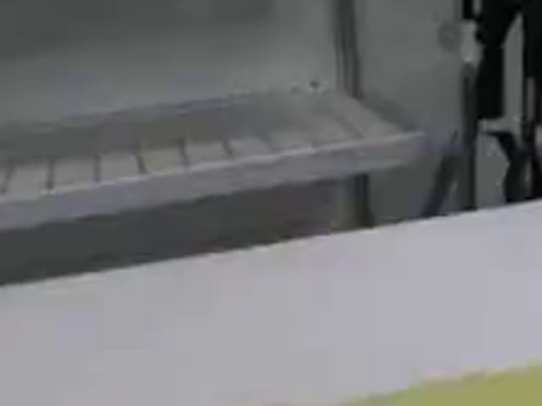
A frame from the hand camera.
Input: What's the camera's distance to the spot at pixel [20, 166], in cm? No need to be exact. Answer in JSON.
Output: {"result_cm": 112}
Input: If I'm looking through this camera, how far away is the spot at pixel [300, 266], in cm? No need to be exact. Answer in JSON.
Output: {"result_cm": 52}
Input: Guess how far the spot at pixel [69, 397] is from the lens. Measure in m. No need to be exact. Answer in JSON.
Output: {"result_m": 0.40}
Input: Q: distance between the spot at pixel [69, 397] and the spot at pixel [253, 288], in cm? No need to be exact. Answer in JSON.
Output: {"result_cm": 14}
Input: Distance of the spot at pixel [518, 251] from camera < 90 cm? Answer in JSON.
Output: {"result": true}
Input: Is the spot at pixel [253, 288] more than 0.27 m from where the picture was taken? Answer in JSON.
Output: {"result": true}
